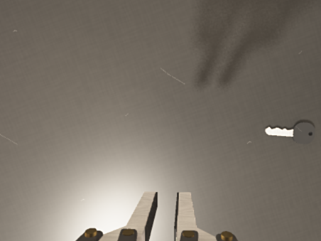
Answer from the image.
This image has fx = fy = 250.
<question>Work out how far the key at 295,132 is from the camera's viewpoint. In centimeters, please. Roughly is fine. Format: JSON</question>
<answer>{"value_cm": 23}</answer>
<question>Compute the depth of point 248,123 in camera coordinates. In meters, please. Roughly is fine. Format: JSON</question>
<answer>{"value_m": 0.24}</answer>
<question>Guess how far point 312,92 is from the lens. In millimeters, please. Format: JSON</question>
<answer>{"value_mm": 228}</answer>
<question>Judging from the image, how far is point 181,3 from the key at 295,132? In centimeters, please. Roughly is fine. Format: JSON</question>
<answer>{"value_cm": 16}</answer>
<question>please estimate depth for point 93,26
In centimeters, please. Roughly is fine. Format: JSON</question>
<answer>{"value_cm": 24}</answer>
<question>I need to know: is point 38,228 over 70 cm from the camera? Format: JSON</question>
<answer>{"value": false}</answer>
